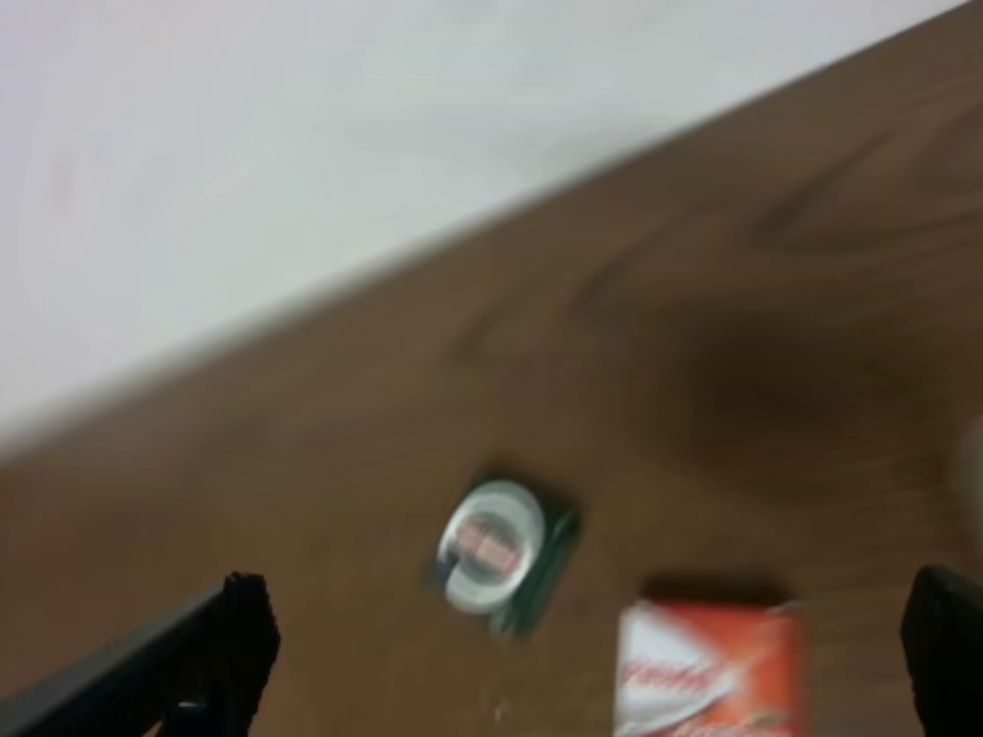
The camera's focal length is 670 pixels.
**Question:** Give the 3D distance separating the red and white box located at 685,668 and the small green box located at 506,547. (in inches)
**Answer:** 4.2 inches.

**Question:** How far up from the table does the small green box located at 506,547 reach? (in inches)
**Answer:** 1.0 inches.

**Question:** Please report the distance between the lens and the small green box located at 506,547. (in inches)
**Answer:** 13.3 inches.

